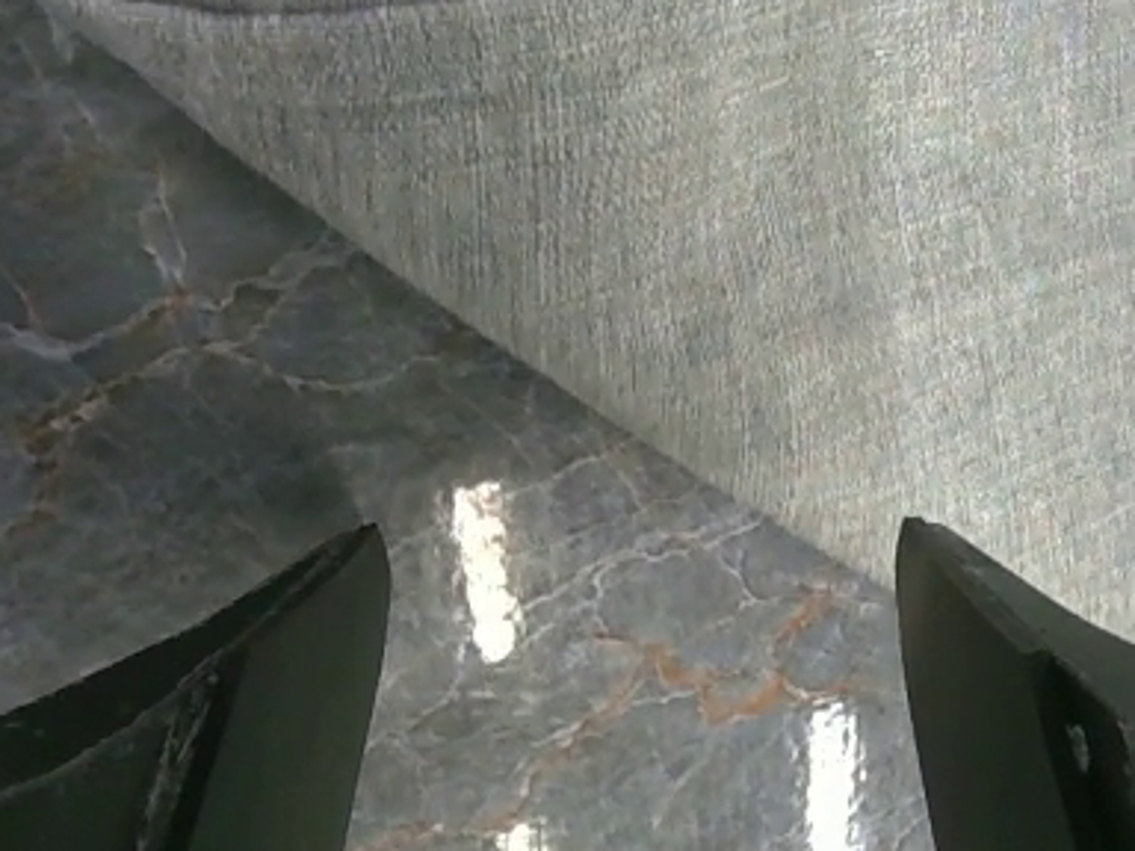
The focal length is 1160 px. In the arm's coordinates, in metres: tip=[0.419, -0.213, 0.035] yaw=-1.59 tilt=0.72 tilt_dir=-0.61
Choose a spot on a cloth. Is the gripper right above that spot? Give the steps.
Cloth: pixel (1021, 125)
Going straight down, the gripper lands at: (569, 497)
Gap right in the picture ≈ 0.078 m
Gap up in the picture ≈ 0.051 m
Picture right, in the arm's axes = (cos(yaw), sin(yaw)) = (cos(-1.59), sin(-1.59)) = (-0.019, -1.000)
Picture up, in the arm's axes = (-sin(yaw), cos(yaw)) = (1.000, -0.019)
Move = gap right · picture right + gap up · picture up = 0.078 · (-0.019, -1.000) + 0.051 · (1.000, -0.019) = (0.050, -0.079) m
Goal = tip + move = (0.419, -0.213) + (0.050, -0.079) = (0.469, -0.292) m
Distance to move = √(0.050² + (-0.079)²) = 0.093 m
Lined up (within 0.02 m)? 0.093 ≥ 0.02, so no
